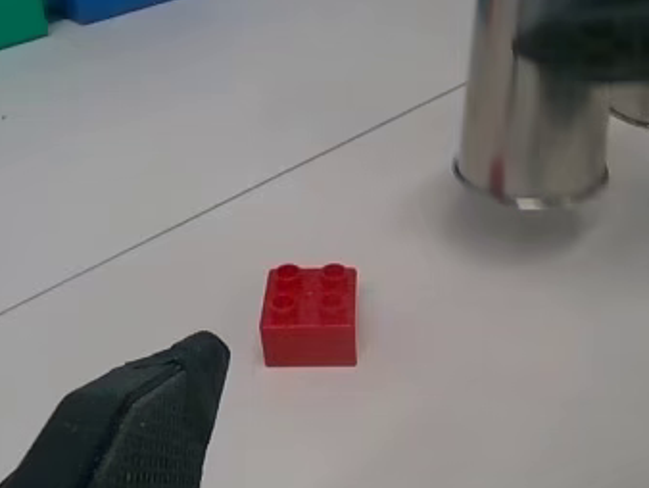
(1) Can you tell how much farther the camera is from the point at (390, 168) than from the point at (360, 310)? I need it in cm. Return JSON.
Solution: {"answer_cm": 8.4}
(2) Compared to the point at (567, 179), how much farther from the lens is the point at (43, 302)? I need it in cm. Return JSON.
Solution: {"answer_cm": 4.2}
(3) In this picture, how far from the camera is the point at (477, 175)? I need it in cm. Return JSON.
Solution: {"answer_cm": 28.5}
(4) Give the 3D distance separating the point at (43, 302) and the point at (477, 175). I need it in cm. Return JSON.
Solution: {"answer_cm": 17.8}
